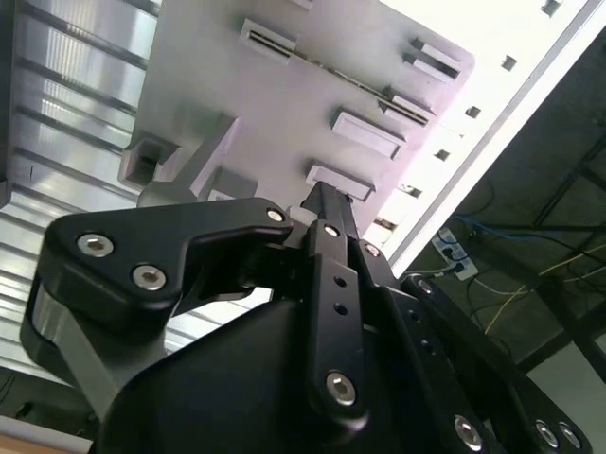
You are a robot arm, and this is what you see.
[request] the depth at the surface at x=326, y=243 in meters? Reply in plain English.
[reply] About 0.119 metres.
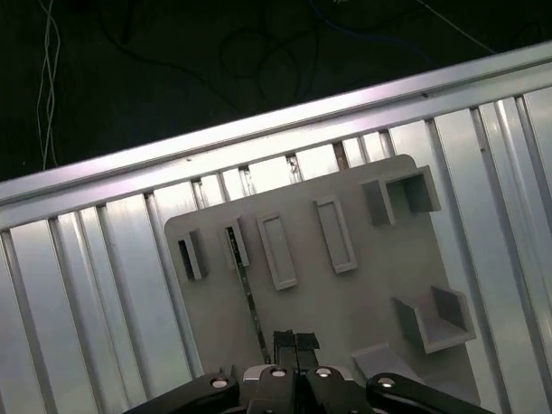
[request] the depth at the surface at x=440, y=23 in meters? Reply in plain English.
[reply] About 1.149 metres.
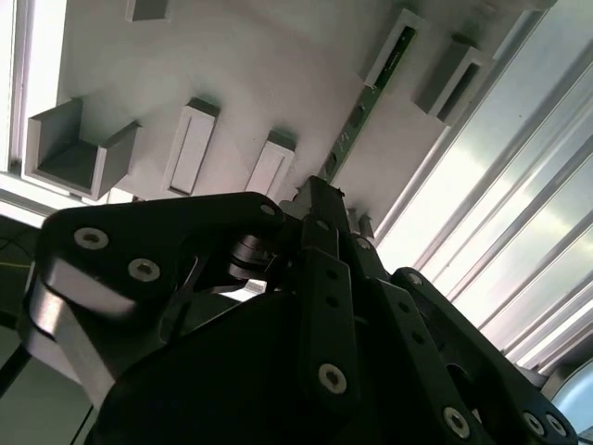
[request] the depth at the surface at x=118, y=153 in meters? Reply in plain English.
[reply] About 0.198 metres.
